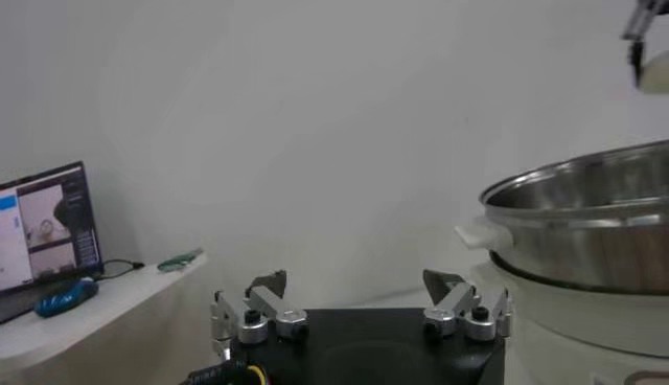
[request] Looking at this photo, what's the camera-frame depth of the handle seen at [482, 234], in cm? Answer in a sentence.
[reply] The handle seen at [482, 234] is at a depth of 36.6 cm.
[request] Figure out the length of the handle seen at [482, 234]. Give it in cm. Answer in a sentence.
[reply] Tip to tip, the handle seen at [482, 234] measures about 6.6 cm.
